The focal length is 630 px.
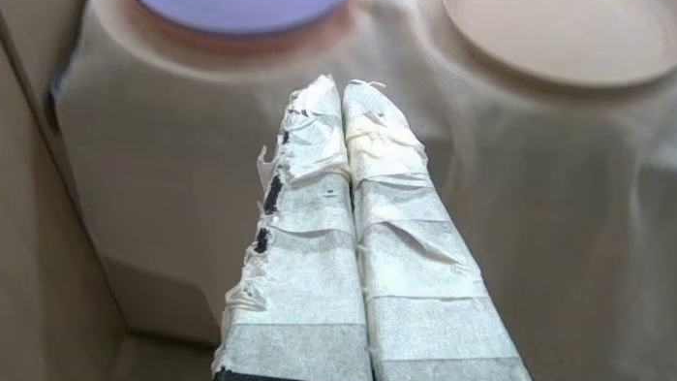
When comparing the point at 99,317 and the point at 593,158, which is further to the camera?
the point at 99,317

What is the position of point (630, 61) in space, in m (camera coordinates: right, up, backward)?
(0.218, 0.097, -0.484)

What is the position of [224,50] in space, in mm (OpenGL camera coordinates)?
(-88, 107, -472)

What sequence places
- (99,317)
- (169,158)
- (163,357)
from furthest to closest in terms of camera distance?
(163,357)
(99,317)
(169,158)

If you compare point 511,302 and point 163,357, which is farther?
point 163,357

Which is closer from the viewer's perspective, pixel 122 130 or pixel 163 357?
pixel 122 130

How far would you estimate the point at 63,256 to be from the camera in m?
0.589

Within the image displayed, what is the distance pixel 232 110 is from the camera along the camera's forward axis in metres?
0.463

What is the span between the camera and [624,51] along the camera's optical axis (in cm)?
49.4

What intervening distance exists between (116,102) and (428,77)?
24.2cm

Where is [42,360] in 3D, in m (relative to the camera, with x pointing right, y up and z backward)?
(-0.276, -0.158, -0.576)

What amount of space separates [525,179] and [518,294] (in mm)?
116

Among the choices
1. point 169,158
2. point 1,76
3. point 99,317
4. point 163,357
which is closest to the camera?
point 1,76

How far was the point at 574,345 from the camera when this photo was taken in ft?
1.870

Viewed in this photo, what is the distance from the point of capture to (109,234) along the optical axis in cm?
60.1

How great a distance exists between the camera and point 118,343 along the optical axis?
805 mm

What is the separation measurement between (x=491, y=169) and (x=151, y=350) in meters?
0.549

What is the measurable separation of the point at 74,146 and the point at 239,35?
0.584 feet

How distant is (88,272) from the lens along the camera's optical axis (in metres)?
0.658

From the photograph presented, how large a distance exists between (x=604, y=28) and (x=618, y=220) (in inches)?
6.05

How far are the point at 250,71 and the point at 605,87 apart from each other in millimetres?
254

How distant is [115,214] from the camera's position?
0.572 metres

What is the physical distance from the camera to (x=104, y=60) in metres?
0.468
